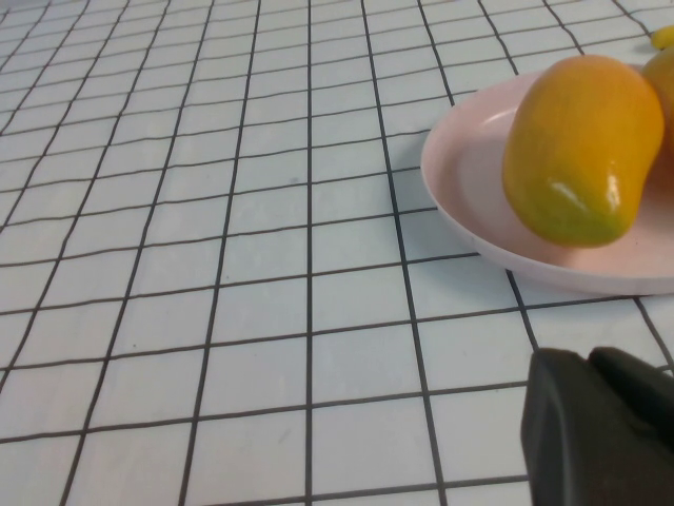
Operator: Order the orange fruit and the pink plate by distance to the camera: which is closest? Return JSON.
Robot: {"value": "orange fruit"}
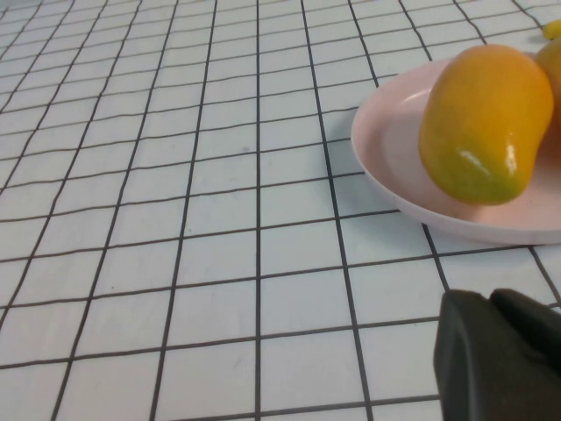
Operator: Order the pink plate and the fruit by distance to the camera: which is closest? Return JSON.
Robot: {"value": "fruit"}
